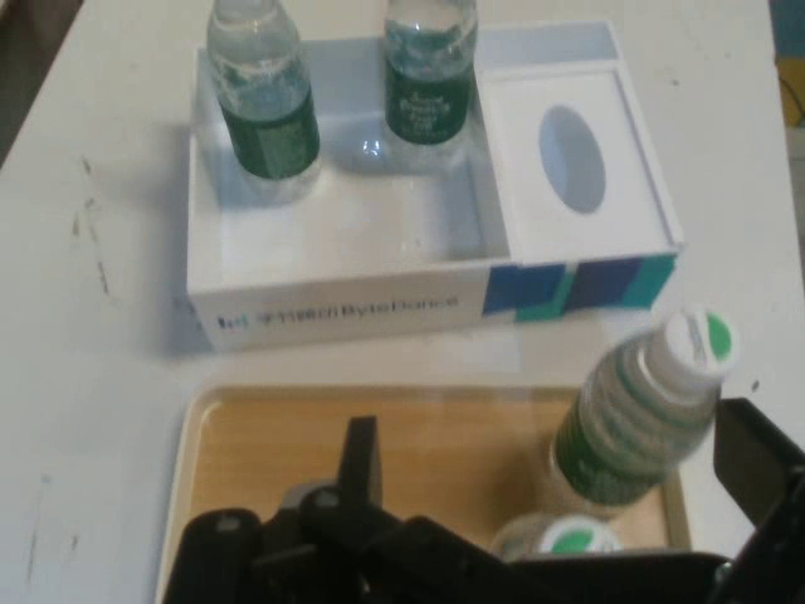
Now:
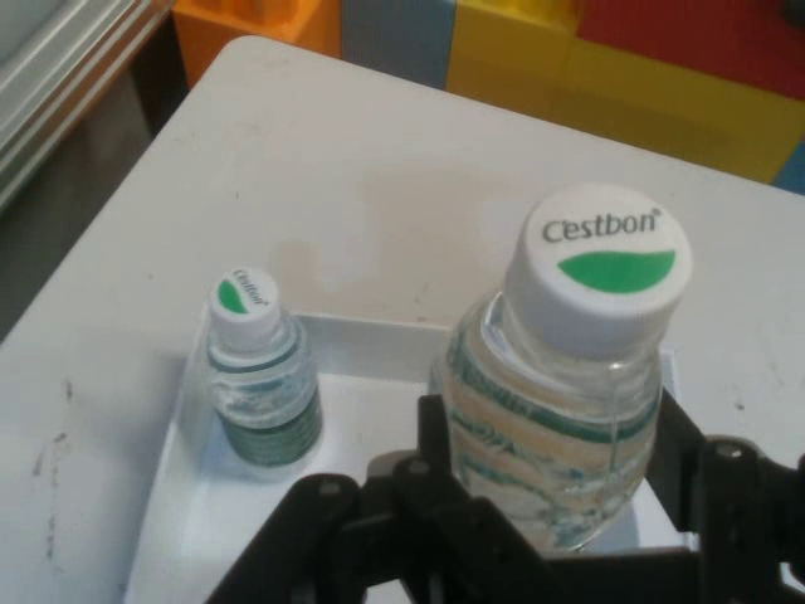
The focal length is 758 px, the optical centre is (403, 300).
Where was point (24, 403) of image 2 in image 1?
[48, 182]
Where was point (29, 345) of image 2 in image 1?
[38, 137]
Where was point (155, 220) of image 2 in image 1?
[123, 21]
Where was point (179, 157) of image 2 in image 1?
out of view
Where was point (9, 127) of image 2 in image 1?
out of view
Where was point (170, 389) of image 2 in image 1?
[176, 152]
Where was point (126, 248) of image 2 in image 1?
[103, 47]
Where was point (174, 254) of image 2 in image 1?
[149, 45]
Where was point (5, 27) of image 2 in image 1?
out of view
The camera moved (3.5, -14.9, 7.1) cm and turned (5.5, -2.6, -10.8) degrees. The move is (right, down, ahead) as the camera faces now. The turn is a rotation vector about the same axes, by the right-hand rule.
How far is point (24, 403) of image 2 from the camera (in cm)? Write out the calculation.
Same point in image 1: (48, 182)
Lens distortion: small
Corrected for the turn = (48, 182) rotated by (-5.5, 2.6, 10.8) degrees = (114, 198)
Parallax in y = 198 - 403 = -205 px
Pixels from centre = 198 - 300 = -102 px
Depth = (focal length · move down - pixels from centre · move ahead) / parallax = (758 · (-14.9) - (-102) · 7.1) / (-205) = (-11294.2 - (-724.2)) / (-205) = -10570 / (-205) = 51.6 cm
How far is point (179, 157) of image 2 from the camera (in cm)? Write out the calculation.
Same point in image 1: out of view, so can't triangulate
Estimated depth ≈ 66.0 cm
